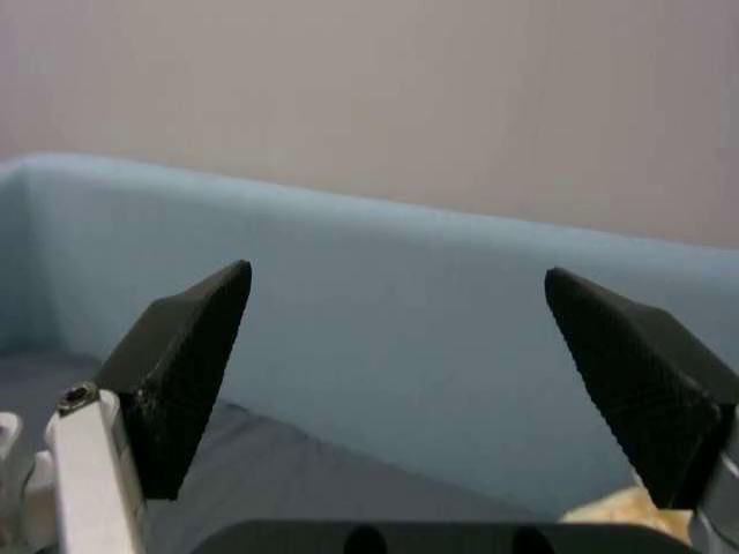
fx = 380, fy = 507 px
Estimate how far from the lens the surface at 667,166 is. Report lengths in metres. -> 0.650 metres
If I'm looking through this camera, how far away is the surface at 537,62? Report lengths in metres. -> 0.683 metres
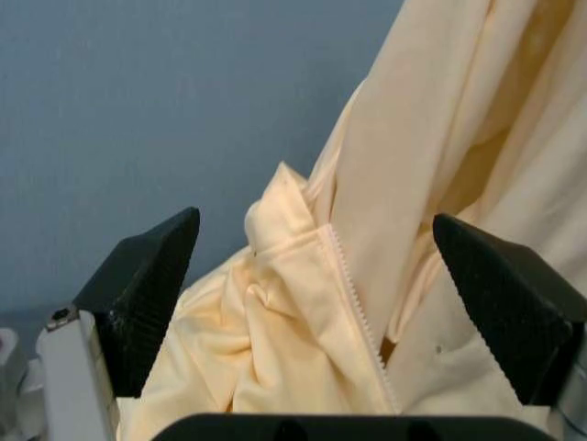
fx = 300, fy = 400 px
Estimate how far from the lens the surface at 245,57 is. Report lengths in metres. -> 0.384 metres
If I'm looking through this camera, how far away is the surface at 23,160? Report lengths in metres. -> 0.328 metres
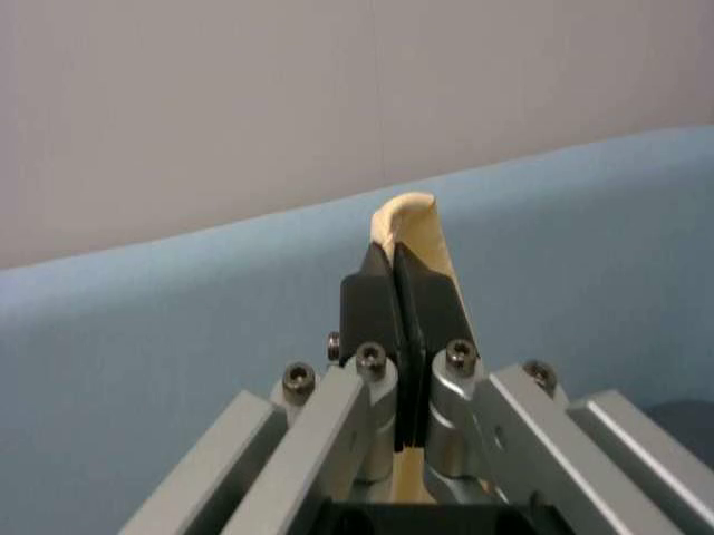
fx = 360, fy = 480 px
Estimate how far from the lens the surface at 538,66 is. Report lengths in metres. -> 0.637 metres
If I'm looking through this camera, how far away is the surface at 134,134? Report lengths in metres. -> 0.539 metres
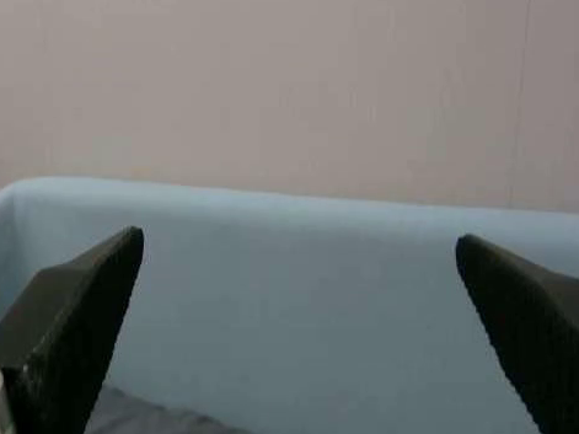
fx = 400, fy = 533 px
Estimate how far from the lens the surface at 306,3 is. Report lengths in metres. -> 0.808 metres
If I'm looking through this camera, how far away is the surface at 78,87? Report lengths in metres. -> 1.010 metres
